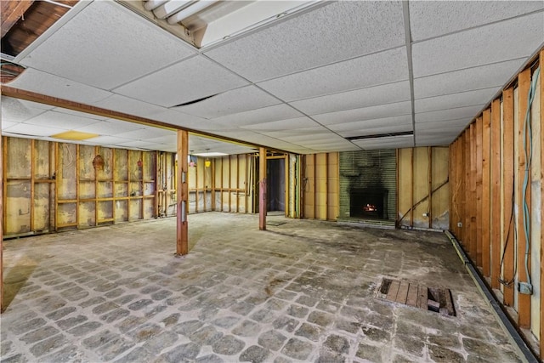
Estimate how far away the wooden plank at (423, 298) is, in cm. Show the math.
Endpoints: (422, 285), (422, 308)
True size: about 27.7 cm
Size in the image = 308 - 285 = 23 px
Focal length: about 240 px
Depth = focal length * true size / size in the image = 240 * 27.7 / 23 = 289.0 cm
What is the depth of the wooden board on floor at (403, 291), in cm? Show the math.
Endpoints: (404, 281), (400, 303)
True size: about 27.2 cm
Size in the image = sqrt((404 - 400)^2 + (303 - 281)^2) = 22 px
Depth = focal length * true size / size in the image = 240 * 27.2 / 22 = 296.7 cm
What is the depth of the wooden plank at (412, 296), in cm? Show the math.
Endpoints: (413, 283), (411, 306)
True size: about 26.2 cm
Size in the image = sqrt((413 - 411)^2 + (306 - 283)^2) = 23 px
Depth = focal length * true size / size in the image = 240 * 26.2 / 23 = 273.4 cm
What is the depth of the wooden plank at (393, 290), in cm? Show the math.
Endpoints: (395, 280), (390, 300)
True size: about 25.8 cm
Size in the image = sqrt((395 - 390)^2 + (300 - 280)^2) = 21 px
Depth = focal length * true size / size in the image = 240 * 25.8 / 21 = 294.9 cm
